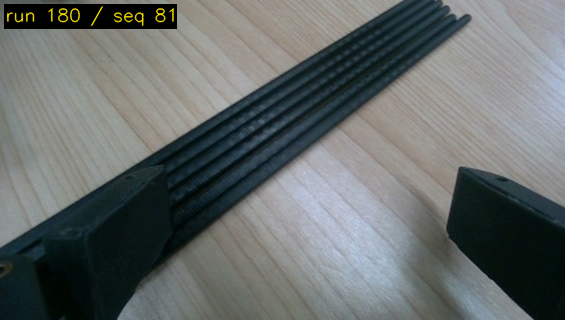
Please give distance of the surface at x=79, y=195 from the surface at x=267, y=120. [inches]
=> 3.0 in
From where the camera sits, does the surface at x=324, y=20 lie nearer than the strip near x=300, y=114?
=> nope
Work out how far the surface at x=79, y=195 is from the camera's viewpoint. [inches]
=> 4.2 in
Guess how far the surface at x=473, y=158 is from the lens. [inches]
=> 4.4 in
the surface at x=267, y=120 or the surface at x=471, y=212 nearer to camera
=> the surface at x=471, y=212
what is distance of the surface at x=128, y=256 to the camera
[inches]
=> 2.5 in
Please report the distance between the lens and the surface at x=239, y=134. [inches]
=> 4.5 in
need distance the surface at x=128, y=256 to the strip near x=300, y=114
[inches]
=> 3.0 in
